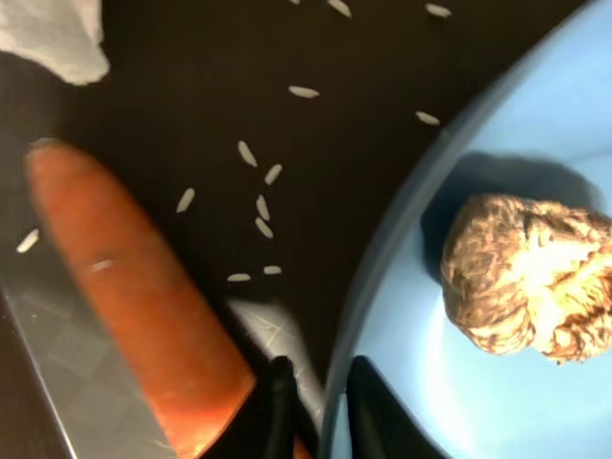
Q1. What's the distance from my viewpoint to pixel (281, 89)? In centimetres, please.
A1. Estimated at 10.3 centimetres.

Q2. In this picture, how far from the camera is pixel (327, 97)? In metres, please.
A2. 0.104 metres.

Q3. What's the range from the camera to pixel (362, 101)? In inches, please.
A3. Estimated at 4.2 inches.

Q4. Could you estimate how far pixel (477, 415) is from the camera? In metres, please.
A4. Pixel (477, 415) sits about 0.125 metres away.

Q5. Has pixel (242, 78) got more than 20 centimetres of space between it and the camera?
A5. no

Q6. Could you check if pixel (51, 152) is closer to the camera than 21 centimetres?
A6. yes

